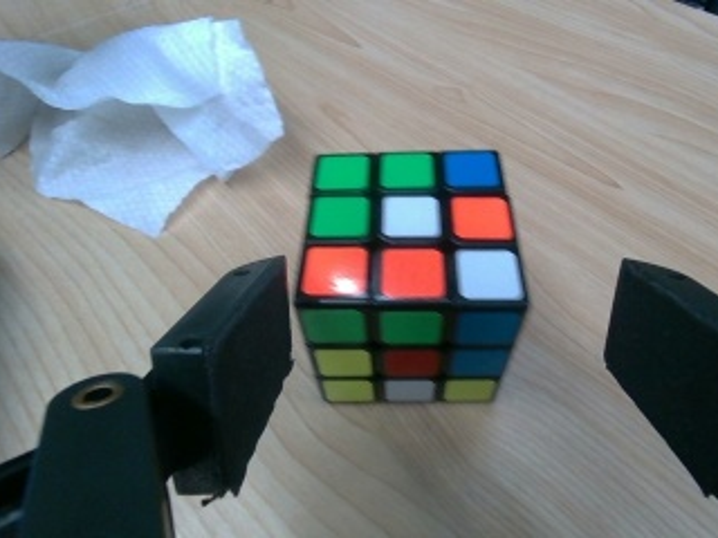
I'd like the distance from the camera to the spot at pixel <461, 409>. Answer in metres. Its depth is about 0.153 m.
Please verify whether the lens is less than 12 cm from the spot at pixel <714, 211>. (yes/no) No
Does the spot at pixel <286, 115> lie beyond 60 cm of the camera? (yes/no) No
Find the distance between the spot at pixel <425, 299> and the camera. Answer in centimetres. About 11.2 cm from the camera.
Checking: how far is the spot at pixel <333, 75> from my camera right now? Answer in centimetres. Close to 28.0 cm.
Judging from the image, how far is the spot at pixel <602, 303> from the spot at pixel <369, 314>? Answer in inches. Somewhere around 4.2 in.
